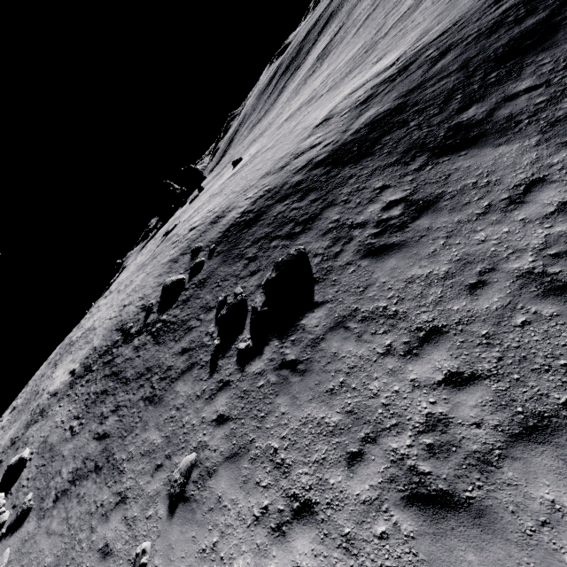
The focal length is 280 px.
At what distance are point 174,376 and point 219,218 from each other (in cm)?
1144

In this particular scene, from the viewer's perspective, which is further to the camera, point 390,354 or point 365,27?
point 365,27

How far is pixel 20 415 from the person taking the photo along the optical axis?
20609 mm

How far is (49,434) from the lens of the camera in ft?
43.6

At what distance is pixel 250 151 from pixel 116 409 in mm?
37214

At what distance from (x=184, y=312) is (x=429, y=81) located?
14710mm

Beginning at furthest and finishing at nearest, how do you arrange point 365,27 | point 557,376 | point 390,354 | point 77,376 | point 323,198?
point 365,27, point 77,376, point 323,198, point 390,354, point 557,376

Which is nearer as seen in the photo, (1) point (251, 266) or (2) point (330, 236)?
(2) point (330, 236)

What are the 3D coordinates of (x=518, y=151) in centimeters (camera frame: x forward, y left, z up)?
(712, -591, 330)

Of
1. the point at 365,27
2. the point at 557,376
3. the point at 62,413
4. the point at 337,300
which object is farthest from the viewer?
the point at 365,27

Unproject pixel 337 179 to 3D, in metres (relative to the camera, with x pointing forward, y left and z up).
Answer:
(12.28, -2.36, 4.51)

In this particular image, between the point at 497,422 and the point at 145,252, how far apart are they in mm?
46314

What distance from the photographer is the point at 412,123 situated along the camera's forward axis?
11.0 meters

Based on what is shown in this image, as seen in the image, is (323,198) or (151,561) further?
(323,198)

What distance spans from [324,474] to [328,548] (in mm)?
1042

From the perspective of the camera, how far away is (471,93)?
9.59 metres

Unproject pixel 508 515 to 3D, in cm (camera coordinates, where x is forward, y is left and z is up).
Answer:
(371, -295, -303)

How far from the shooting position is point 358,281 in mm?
7988

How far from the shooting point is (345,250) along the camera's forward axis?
909 centimetres

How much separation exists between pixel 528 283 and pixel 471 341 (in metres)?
1.47

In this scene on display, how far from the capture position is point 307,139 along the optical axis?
17984 millimetres

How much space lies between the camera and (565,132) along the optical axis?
259 inches

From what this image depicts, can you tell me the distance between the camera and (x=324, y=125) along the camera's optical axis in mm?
17672
